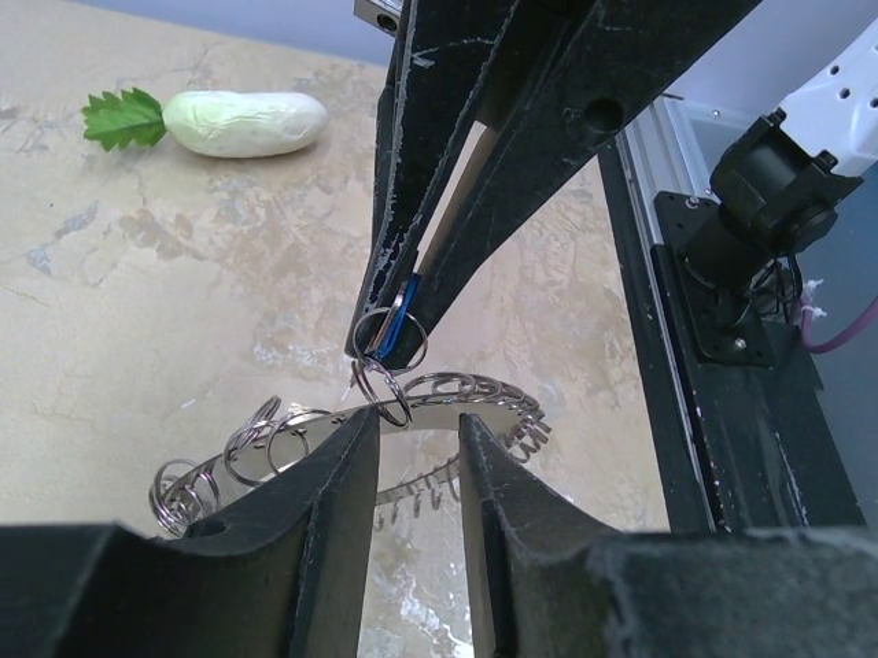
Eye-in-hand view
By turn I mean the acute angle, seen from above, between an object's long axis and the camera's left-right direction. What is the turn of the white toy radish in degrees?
14
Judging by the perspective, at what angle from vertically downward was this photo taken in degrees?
35
